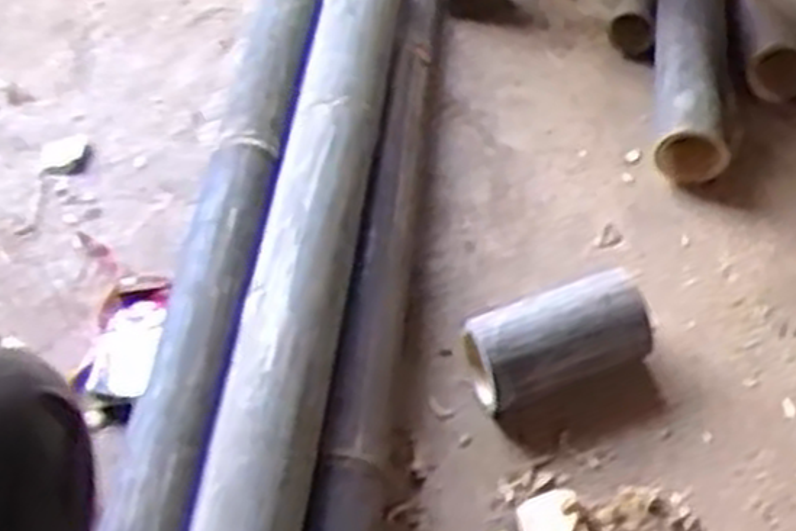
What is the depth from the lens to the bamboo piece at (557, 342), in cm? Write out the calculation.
Edges: (469, 373), (646, 302)
Actual size parallel to the image plane ≈ 15.6 cm
Size in the image = sqrt((646 - 469)^2 + (373 - 302)^2) = 191 px
Focal length ≈ 1100 px
Distance = focal length * actual size / size in the image = 1100 * 15.6 / 191 = 89.8 cm
